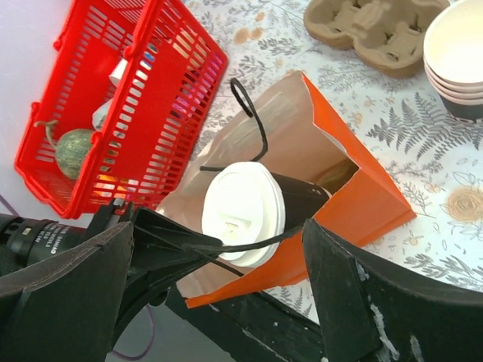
I need to move sideways to line up with the lid located at column 245, row 212, and the move is 21 millimetres right.
The separation between the fingertips and the orange paper bag located at column 314, row 148 measures 288 millimetres.
In the pointing direction, the distance still to close between the jaws and the lid located at column 245, row 212 is 75 millimetres.
